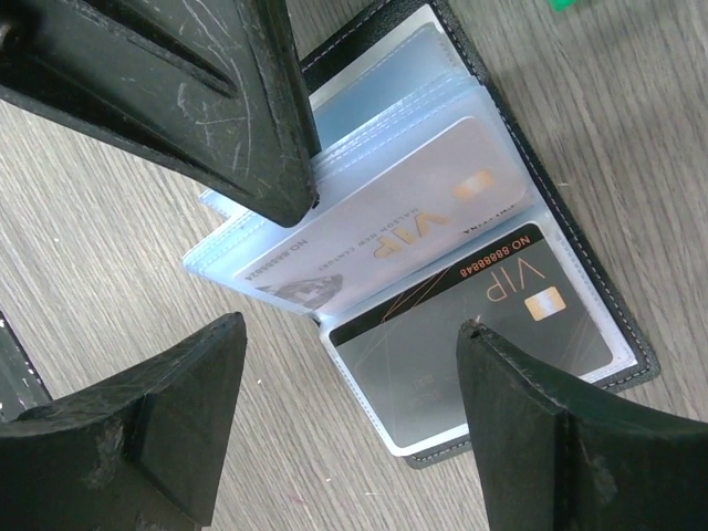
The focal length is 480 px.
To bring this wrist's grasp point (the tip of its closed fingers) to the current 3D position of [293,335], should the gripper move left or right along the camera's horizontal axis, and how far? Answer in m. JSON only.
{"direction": "left", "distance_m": 0.024}

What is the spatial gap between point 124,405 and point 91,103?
66 mm

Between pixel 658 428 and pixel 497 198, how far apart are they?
0.091 meters

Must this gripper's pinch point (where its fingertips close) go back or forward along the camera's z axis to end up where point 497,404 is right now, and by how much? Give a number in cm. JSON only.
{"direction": "back", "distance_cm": 4.2}

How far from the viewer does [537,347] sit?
161 millimetres

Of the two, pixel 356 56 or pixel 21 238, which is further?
pixel 21 238

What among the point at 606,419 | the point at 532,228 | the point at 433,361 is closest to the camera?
the point at 606,419

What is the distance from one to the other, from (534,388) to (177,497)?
0.243 feet

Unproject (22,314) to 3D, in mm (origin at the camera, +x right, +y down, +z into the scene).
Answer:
(-168, 25, 242)

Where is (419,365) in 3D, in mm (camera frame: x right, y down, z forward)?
(24, 37, 175)

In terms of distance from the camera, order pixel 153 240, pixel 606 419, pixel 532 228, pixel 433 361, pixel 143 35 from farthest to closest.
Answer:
pixel 153 240 → pixel 433 361 → pixel 532 228 → pixel 143 35 → pixel 606 419

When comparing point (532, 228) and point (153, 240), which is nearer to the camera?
point (532, 228)

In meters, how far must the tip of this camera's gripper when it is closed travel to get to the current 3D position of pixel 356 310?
0.027

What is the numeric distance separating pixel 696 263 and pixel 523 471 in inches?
4.32

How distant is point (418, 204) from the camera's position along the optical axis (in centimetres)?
13.6

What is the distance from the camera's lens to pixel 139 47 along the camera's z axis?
0.097 metres

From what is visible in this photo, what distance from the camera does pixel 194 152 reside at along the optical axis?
4.40 inches

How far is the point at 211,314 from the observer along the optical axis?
0.693 ft

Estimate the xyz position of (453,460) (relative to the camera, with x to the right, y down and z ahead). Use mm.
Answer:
(42, 82, 199)

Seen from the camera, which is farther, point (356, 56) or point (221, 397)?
point (356, 56)

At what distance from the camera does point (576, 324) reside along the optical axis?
15.6 cm

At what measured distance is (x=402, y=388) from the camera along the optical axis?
0.180 m

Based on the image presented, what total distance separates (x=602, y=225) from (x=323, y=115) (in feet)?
0.325

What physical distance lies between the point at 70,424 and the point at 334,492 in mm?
177

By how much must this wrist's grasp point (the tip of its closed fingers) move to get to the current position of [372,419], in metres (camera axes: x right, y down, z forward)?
(0.009, 0.041, 0.037)

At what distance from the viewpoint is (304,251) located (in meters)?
0.140

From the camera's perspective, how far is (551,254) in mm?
153
